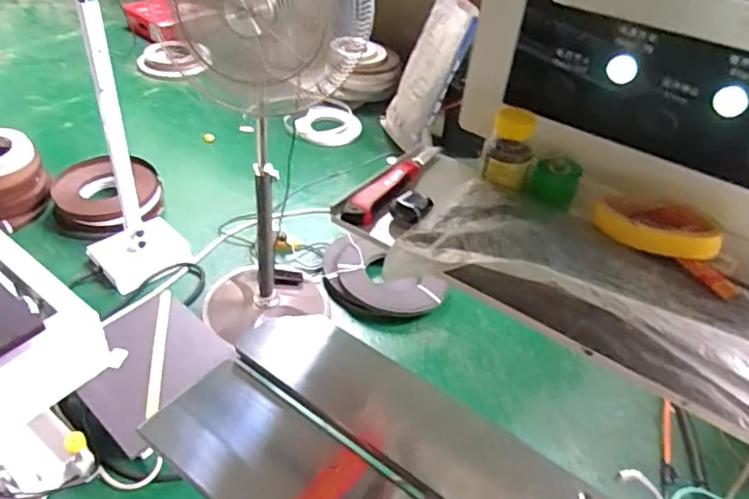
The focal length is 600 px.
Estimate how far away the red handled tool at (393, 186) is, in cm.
77.7
